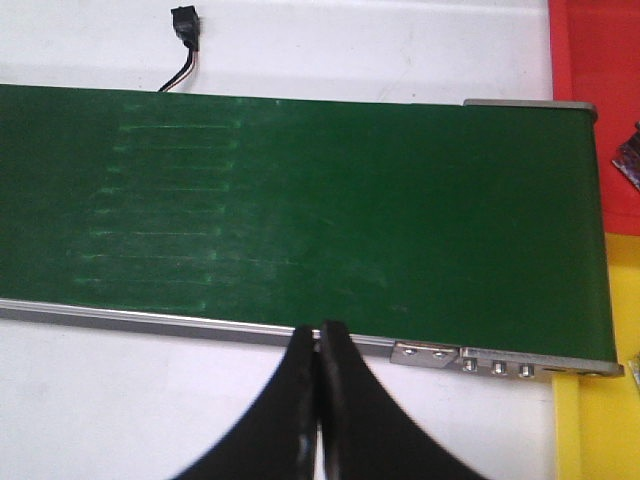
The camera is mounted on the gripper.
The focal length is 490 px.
left or right from the jaws to the red tray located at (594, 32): right
the red tray forward separation from the gripper tips along the approach axis: 34.0 cm
wrist frame vert delta from the tool axis to the red tray: up: 7.8 cm
